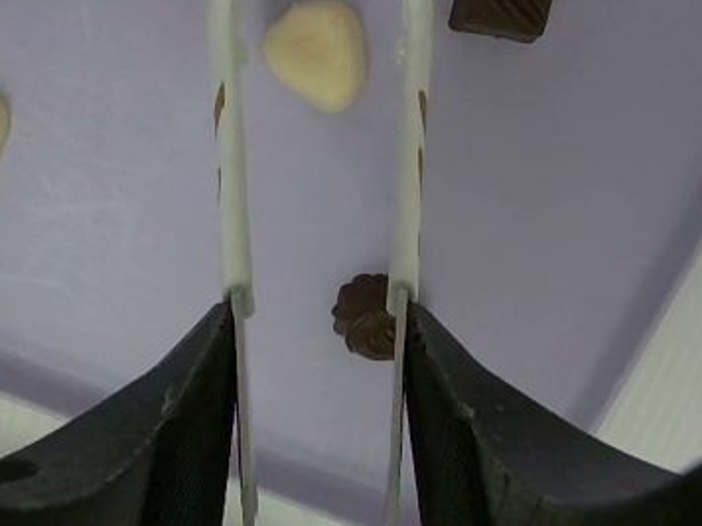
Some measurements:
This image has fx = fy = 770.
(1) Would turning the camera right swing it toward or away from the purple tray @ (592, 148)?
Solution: toward
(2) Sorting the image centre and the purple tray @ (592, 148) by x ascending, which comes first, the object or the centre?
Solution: the centre
